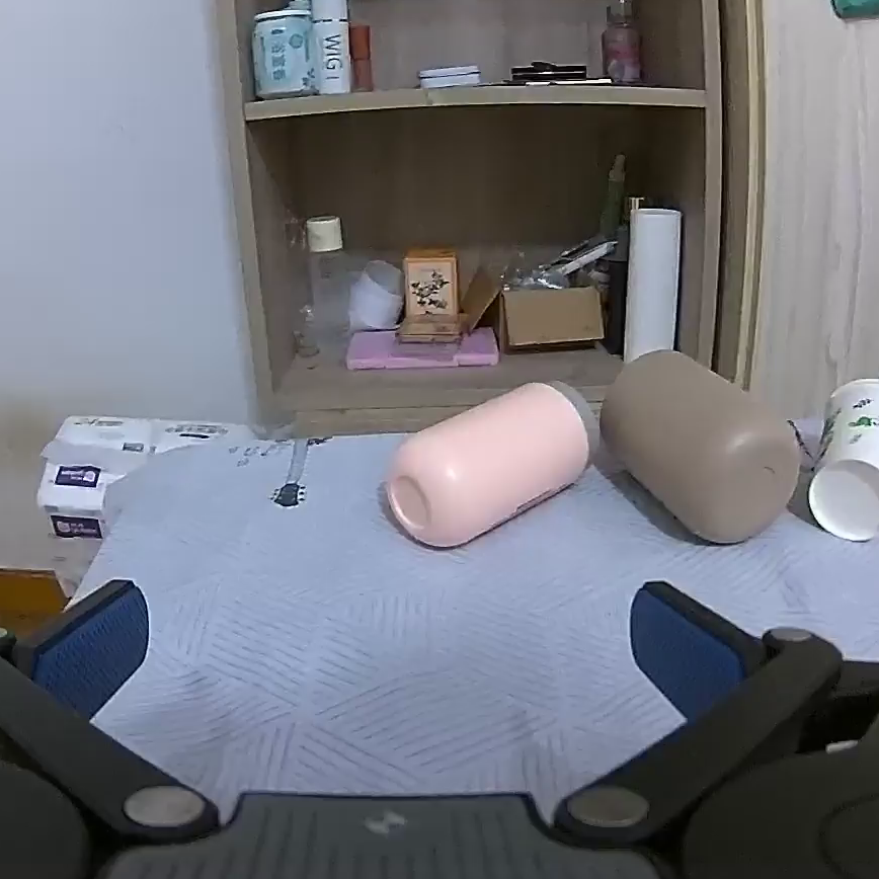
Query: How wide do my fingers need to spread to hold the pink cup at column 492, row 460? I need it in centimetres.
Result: In reality, the pink cup at column 492, row 460 is 5.8 cm wide.
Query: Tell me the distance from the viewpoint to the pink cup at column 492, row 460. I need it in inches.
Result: The pink cup at column 492, row 460 is at a depth of 14.7 in.
